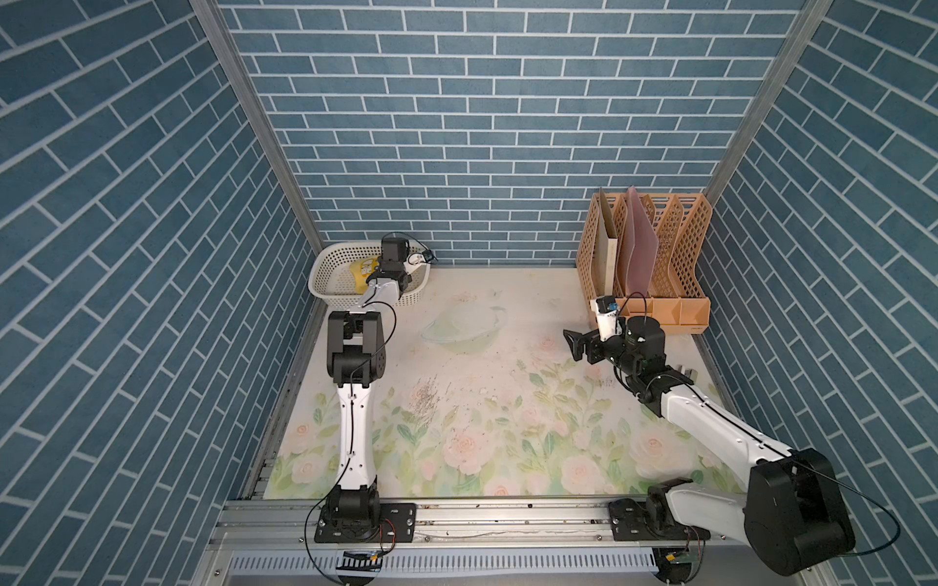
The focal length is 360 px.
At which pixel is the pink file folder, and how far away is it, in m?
(638, 241), 0.937 m
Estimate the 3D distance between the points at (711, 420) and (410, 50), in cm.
90.2
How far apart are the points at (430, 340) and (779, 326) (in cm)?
86.6
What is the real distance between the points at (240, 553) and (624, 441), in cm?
85.4
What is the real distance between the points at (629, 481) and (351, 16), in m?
1.158
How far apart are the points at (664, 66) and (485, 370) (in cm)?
84.0
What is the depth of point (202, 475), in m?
0.703
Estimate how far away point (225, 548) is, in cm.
72.8
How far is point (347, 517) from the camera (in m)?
0.653
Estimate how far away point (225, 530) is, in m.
0.757
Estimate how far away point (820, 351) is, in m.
0.716
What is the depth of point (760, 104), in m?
0.837
